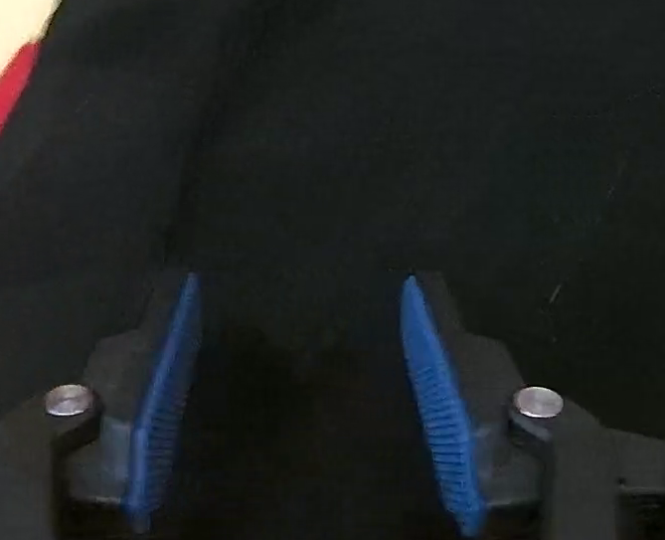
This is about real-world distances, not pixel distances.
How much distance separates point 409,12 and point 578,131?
0.228 feet

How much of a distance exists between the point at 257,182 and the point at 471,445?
0.105 meters

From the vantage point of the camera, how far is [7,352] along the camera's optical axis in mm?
133

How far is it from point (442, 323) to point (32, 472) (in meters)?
0.070

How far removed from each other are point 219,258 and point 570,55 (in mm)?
135

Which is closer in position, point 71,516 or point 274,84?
point 71,516

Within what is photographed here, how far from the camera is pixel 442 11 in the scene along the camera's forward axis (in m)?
0.192

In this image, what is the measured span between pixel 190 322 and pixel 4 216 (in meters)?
0.074

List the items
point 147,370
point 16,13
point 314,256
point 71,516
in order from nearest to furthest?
point 71,516
point 147,370
point 314,256
point 16,13

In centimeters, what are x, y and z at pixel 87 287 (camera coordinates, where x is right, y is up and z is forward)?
(-6.0, -0.6, 14.4)

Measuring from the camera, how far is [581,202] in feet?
0.581

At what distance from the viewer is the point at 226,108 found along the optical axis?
17.0 centimetres

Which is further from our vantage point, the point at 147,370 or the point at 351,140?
the point at 351,140

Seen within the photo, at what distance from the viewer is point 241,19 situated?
0.179m

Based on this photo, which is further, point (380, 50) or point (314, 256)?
point (380, 50)

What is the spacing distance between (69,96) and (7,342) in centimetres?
7.6

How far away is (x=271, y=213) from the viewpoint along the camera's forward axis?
16.3 centimetres

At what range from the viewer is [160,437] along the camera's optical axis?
88mm

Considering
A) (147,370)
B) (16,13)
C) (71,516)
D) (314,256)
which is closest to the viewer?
(71,516)

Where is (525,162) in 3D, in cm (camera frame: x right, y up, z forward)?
(5.9, 3.1, 17.9)

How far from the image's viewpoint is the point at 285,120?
173 millimetres

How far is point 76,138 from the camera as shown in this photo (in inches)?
6.24

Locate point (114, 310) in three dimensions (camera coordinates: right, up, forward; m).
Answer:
(-0.052, -0.011, 0.143)
